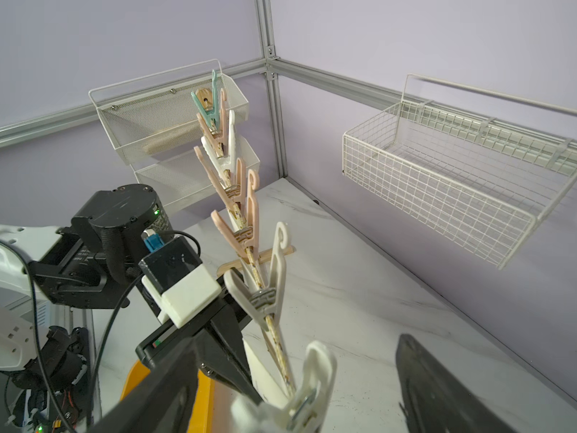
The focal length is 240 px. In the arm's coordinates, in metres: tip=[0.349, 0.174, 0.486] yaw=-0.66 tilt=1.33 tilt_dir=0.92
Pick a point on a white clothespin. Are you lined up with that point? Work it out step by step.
White clothespin: pixel (260, 302)
Where the gripper would land if lowered vertically: (297, 366)
Gap right in the picture ≈ -0.024 m
Gap up in the picture ≈ 0.042 m
Picture right, in the arm's axes = (cos(yaw), sin(yaw)) = (cos(-0.66), sin(-0.66)) = (0.790, -0.613)
Picture up, in the arm's axes = (-sin(yaw), cos(yaw)) = (0.613, 0.790)
Move = gap right × picture right + gap up × picture up = -0.024 × (0.790, -0.613) + 0.042 × (0.613, 0.790) = (0.007, 0.048) m
New position = tip + move = (0.349, 0.174) + (0.007, 0.048) = (0.356, 0.222) m
Length of the move = √(0.007² + 0.048²) = 0.049 m
Lined up (within 0.02 m)? 0.049 ≥ 0.02, so no
